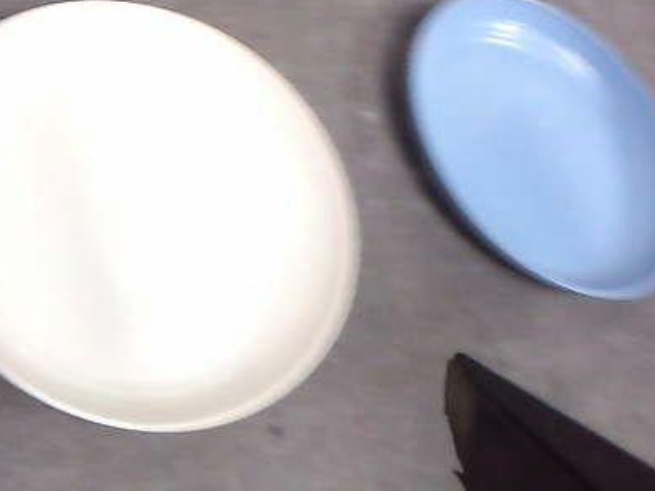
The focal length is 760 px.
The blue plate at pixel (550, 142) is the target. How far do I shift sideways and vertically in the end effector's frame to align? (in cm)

21.0 right, 6.5 down

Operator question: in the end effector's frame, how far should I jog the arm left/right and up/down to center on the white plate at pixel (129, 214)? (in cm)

4.2 left, 6.1 down

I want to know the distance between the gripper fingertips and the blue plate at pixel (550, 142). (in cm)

42.0

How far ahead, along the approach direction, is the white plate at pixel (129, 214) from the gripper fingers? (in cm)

22.6

